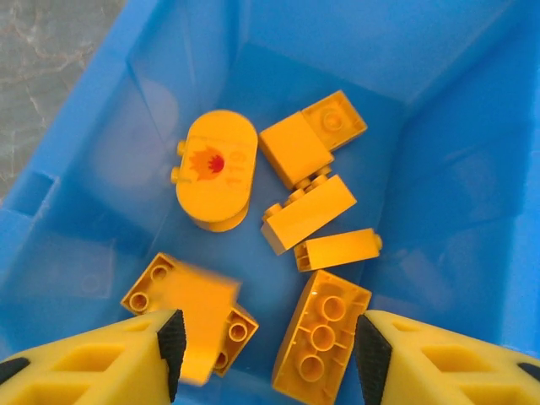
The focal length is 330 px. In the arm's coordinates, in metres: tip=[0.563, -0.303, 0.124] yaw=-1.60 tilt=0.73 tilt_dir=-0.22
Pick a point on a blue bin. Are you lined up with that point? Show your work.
Blue bin: pixel (440, 76)
Spot straight below the gripper: (245, 311)
Error right in the image ≈ 0.115 m
Error up in the image ≈ 0.134 m
Image right, in the arm's axes = (cos(yaw), sin(yaw)) = (cos(-1.60), sin(-1.60)) = (-0.029, -1.000)
Image up, in the arm's axes = (-sin(yaw), cos(yaw)) = (1.000, -0.029)
Move = error right * image right + error up * image up = 0.115 * (-0.029, -1.000) + 0.134 * (1.000, -0.029) = (0.131, -0.119) m
Goal = tip + move = (0.563, -0.303) + (0.131, -0.119) = (0.694, -0.422) m
Distance to move = sqrt(0.131^2 + (-0.119)^2) = 0.177 m
Lined up (within 0.02 m)? 0.177 >= 0.02, so no
